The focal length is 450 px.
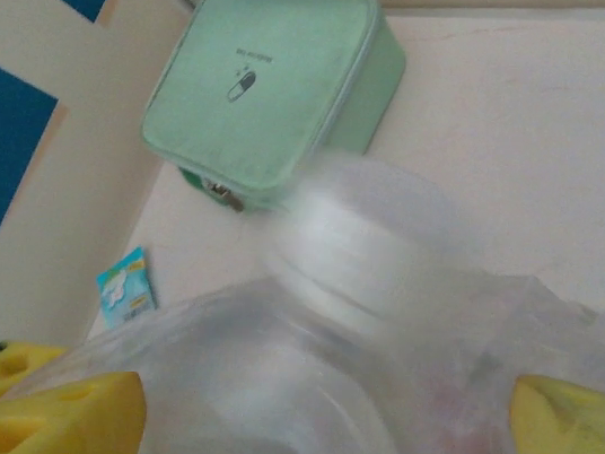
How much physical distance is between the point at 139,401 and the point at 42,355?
0.11m

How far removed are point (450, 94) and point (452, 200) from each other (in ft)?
0.37

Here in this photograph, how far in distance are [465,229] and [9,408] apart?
0.38 meters

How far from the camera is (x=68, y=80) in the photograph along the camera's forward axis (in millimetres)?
574

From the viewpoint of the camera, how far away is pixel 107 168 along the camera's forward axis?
25.27 inches

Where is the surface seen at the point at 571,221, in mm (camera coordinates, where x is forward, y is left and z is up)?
(351, -220, 4)

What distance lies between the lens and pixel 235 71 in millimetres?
483

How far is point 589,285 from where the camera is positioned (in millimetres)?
333

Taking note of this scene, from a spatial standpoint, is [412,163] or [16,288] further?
[16,288]

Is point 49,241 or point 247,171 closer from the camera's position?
point 247,171

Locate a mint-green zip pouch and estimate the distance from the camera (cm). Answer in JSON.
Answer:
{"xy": [263, 95], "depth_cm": 45.1}

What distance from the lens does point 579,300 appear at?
1.094 feet

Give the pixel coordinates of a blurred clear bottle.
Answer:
(358, 246)

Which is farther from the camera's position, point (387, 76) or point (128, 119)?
point (128, 119)

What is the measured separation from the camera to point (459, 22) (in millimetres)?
458

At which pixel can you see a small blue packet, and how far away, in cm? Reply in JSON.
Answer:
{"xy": [128, 288], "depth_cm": 58.5}

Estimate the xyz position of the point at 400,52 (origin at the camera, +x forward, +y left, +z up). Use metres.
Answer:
(0.460, -0.102, 0.181)

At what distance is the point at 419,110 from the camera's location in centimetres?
45.3

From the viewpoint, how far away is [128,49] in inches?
24.54

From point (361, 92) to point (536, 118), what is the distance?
6.30 inches
